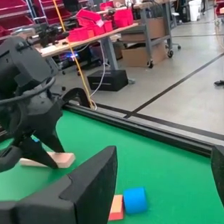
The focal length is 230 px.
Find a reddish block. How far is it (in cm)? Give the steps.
Position in the image: (117, 208)
Edges: (115, 219), (118, 195)
Size in pixels = √((118 − 115)² + (219 − 195)²) = 24 px
Actual size ≈ 3.2 cm
Depth = focal length × actual size ÷ size in pixels = 230 × 3.2 ÷ 24 = 30.7 cm
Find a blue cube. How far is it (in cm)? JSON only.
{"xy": [135, 198], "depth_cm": 31.6}
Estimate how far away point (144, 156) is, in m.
0.423
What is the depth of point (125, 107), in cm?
265.2
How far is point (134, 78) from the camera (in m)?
3.524
